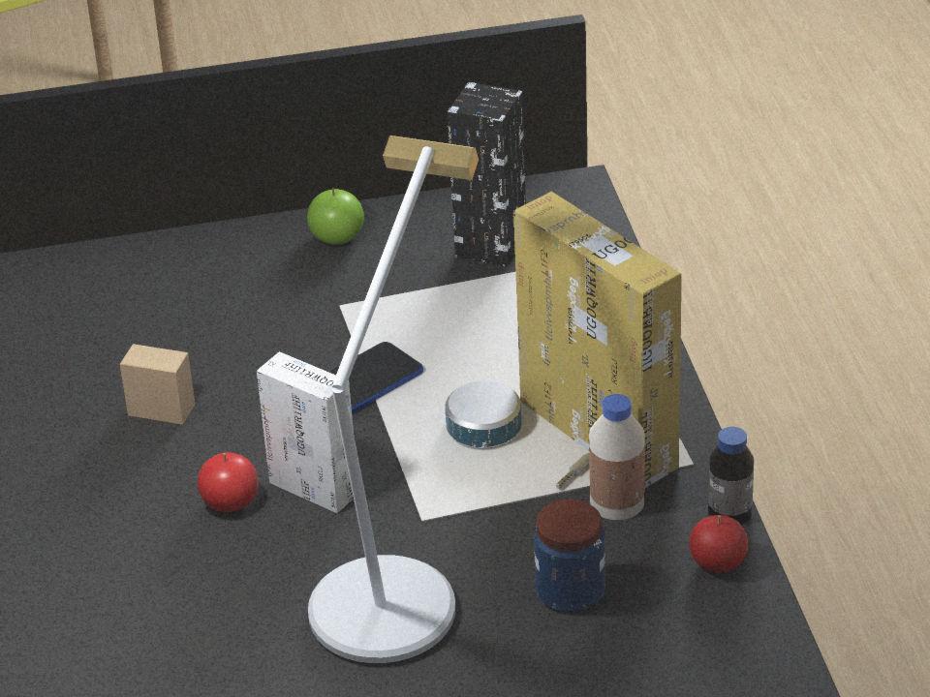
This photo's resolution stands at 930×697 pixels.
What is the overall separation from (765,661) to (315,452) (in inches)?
20.91

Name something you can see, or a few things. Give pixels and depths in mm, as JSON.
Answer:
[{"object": "bottle", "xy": [731, 476], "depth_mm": 2649}]

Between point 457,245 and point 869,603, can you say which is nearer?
point 457,245

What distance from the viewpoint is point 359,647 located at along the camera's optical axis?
2545 mm

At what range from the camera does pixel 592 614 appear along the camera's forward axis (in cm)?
259.4

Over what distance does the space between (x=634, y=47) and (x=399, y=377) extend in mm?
2085

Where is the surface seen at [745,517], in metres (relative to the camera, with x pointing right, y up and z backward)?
(0.299, -0.180, -2.691)

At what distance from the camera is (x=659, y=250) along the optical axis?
14.190ft

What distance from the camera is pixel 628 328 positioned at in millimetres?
2627

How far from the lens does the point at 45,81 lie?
4.844m

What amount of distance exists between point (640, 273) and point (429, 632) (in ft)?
1.405

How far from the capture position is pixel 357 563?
264.2cm

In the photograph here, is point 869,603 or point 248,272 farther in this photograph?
point 869,603

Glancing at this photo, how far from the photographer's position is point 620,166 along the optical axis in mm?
4534

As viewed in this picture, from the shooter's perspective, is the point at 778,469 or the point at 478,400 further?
the point at 778,469

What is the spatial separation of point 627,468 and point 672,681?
256mm

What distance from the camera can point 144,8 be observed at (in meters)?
5.051

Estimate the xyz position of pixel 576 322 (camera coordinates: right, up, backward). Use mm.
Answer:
(120, 27, -2702)
